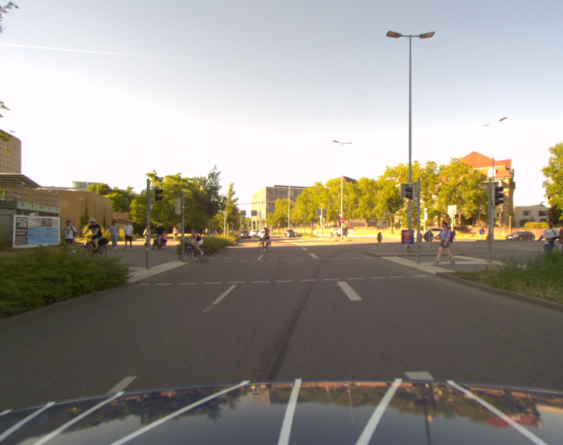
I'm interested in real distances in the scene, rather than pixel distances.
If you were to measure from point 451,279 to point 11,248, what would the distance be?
66.3 feet

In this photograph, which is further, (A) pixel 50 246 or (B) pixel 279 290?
(A) pixel 50 246

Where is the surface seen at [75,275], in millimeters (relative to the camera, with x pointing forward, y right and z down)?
(7027, -4662, 1218)

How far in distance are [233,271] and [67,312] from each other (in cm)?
618

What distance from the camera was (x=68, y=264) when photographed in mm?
7287

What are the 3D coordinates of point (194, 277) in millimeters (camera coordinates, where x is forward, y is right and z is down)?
(10568, -3036, 1963)

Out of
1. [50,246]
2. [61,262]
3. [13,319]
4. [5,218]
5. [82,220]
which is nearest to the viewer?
[13,319]

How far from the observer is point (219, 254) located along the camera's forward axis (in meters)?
19.4

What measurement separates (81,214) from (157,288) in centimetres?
3595

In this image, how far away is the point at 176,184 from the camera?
41122 millimetres

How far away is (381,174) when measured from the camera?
7734 centimetres

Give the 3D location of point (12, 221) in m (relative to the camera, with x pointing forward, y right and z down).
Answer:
(17.14, -14.62, -0.03)

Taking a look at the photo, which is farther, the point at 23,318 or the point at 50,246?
the point at 50,246

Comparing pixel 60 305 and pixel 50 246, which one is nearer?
pixel 60 305

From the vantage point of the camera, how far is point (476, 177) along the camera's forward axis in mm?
64132

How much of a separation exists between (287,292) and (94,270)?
5.06 metres

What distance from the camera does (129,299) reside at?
756cm

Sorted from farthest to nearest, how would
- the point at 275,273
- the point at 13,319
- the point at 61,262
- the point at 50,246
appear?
1. the point at 50,246
2. the point at 275,273
3. the point at 61,262
4. the point at 13,319

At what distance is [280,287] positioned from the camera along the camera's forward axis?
331 inches

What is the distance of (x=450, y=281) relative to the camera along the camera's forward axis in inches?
315

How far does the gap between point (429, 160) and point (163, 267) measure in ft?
248

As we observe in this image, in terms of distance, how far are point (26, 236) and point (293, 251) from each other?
601 inches

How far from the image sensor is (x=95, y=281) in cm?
711
